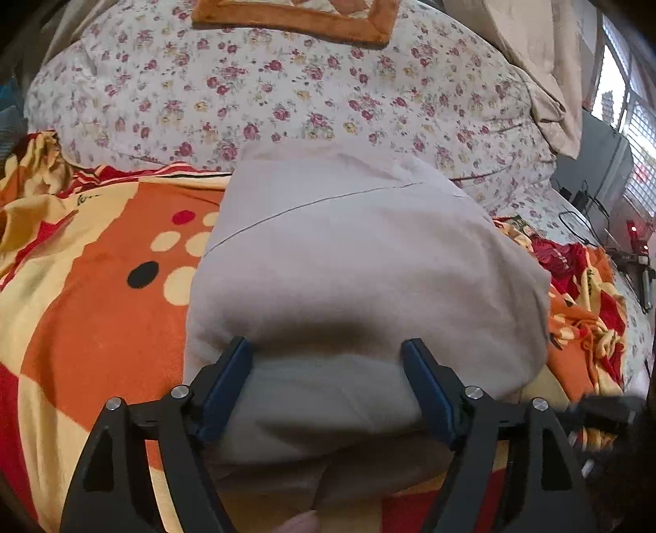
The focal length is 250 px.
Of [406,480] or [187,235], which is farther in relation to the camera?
[187,235]

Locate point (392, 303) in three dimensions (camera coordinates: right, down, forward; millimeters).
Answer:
(30, 13, 115)

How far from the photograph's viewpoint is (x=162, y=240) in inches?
7.61

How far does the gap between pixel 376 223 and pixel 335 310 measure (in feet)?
0.202

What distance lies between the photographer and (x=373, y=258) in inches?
4.99

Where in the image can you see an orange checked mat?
(295, 20)

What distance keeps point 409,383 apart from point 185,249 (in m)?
0.193

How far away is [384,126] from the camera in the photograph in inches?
15.53

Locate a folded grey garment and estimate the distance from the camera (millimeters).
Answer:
[361, 262], 125 millimeters

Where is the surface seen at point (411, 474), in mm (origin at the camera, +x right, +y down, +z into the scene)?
(39, 93, 86)

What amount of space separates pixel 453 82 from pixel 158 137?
60.8 centimetres

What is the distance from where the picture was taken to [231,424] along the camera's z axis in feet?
0.266

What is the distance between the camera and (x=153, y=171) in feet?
1.040

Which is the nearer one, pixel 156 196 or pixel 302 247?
pixel 302 247

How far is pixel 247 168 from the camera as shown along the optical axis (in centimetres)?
22.4

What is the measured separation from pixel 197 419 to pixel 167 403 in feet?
0.039

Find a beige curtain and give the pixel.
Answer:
(533, 61)

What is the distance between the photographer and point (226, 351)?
96 millimetres

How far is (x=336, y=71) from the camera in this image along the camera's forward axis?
35.7 cm

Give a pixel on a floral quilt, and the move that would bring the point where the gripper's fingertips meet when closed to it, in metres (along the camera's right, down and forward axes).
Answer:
(286, 94), offset (-0.069, -0.338, 0.212)

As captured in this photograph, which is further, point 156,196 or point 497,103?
point 497,103
